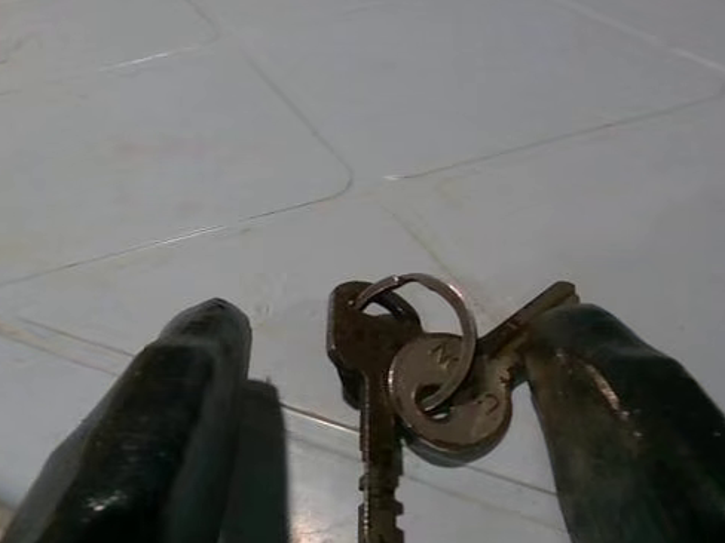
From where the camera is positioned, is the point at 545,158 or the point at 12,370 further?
the point at 545,158

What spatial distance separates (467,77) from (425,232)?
0.073 m

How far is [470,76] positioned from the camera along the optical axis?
0.185 m

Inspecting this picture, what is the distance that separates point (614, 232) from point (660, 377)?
6.6 cm

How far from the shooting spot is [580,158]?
0.500 ft

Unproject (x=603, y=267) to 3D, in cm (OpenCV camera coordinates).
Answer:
(5.0, -0.1, 12.6)

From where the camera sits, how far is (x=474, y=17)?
0.217 meters

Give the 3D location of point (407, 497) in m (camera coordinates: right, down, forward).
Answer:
(0.007, 0.036, 0.093)

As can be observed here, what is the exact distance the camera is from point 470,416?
0.100 m

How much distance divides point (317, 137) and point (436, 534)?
0.111 m

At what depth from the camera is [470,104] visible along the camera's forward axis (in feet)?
0.569

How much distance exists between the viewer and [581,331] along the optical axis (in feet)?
0.301

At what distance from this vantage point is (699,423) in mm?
66

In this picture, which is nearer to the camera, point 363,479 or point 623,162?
point 363,479

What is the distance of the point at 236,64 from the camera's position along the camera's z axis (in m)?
0.202

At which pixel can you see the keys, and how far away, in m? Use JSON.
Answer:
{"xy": [416, 387], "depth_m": 0.103}

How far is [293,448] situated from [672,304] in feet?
0.255

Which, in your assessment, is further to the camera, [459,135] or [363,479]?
[459,135]
